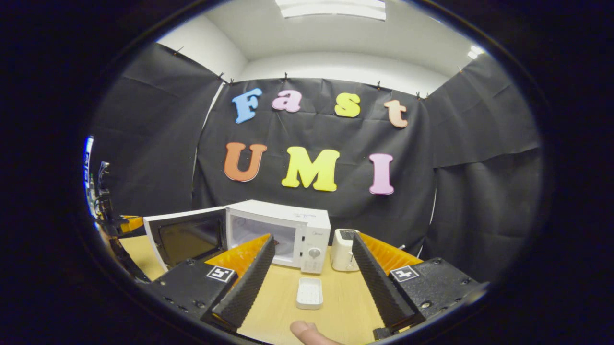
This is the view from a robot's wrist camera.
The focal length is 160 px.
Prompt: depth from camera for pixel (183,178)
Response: 32.7 in

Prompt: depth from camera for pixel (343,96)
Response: 41.0 in

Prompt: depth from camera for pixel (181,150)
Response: 32.0 in

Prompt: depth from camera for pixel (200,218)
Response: 15.5 in

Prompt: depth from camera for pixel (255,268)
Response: 3.4 in

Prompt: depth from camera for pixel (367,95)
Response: 40.9 in

